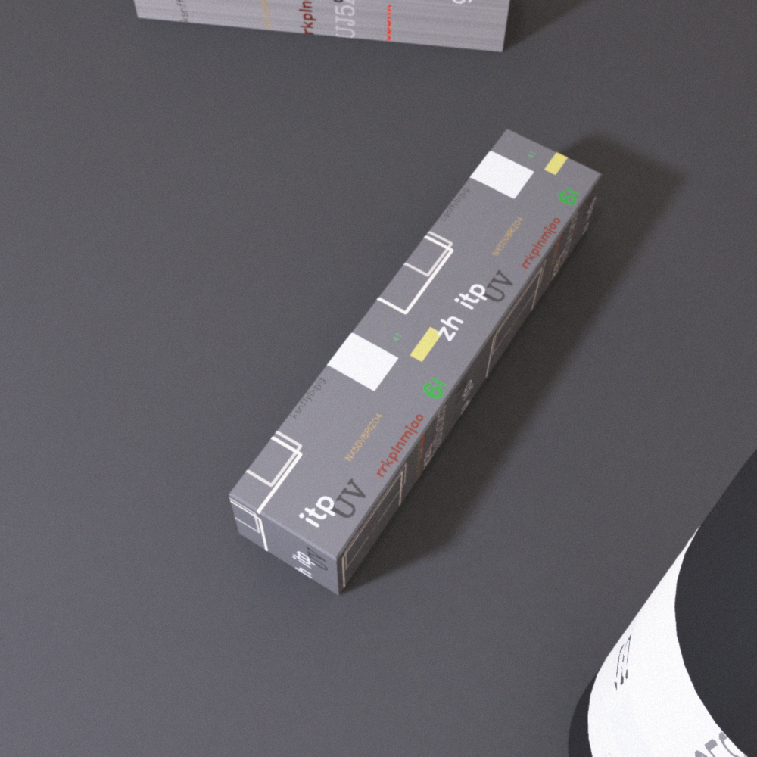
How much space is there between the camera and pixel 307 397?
1.315 ft

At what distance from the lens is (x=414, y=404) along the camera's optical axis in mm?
400

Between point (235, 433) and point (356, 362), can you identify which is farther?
point (235, 433)

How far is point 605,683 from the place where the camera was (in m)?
0.323

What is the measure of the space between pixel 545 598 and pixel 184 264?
204 millimetres

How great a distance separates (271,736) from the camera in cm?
38.0

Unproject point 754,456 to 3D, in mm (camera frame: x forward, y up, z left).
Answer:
(226, -16, -76)

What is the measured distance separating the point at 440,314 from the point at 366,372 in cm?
3.7

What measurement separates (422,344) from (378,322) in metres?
0.019

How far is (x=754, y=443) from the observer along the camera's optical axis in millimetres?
436

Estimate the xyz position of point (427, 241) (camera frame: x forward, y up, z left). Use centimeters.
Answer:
(43.5, 5.3, -1.9)

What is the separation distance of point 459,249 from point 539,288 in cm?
4.3

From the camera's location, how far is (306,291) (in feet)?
1.537

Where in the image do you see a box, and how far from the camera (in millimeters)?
(414, 362), 408 millimeters

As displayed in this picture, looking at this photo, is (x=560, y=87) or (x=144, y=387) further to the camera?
(x=560, y=87)

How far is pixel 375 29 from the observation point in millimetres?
533

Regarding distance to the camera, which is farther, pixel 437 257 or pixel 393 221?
pixel 393 221

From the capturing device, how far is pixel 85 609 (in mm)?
401
